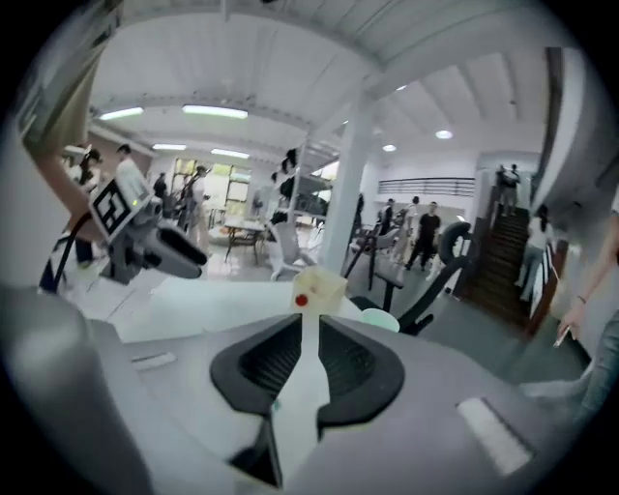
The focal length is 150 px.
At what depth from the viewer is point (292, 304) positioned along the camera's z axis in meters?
0.387

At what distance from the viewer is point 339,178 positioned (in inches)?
59.58

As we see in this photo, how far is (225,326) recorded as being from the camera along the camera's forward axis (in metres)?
0.268

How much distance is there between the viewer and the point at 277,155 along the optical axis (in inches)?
153.55

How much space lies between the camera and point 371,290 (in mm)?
1645

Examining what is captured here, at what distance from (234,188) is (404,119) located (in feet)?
18.073

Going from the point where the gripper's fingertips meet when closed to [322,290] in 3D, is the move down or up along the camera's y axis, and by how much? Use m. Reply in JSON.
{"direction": "down", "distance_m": 0.074}

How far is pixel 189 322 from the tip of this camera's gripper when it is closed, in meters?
0.321

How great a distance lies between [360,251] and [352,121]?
1.518m

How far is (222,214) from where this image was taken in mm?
4389

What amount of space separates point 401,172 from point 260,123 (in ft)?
16.570

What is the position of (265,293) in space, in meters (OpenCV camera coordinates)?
(-0.151, 0.161, 0.435)

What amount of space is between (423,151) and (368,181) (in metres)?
2.272

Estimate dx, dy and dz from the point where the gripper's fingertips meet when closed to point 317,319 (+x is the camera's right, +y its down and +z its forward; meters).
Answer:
(0.018, 0.132, 0.220)

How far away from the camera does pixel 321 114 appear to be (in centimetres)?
209.3

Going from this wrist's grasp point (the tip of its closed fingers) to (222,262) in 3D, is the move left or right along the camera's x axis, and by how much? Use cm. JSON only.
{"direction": "left", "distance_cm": 154.5}

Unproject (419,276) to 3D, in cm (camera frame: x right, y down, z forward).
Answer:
(206.2, 66.2, 241.3)

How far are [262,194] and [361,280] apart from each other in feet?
11.760

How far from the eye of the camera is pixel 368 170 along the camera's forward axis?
203.65 inches

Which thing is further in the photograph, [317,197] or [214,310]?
[317,197]

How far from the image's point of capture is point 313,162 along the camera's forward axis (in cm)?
208.5

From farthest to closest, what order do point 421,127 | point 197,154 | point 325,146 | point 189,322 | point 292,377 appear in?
point 197,154 > point 421,127 > point 325,146 > point 189,322 > point 292,377

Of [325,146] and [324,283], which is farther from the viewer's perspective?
[325,146]

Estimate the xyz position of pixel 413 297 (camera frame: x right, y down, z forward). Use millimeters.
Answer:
(1340, 726, 1644)

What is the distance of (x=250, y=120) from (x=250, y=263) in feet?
10.171

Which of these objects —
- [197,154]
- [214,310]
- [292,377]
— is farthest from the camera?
[197,154]
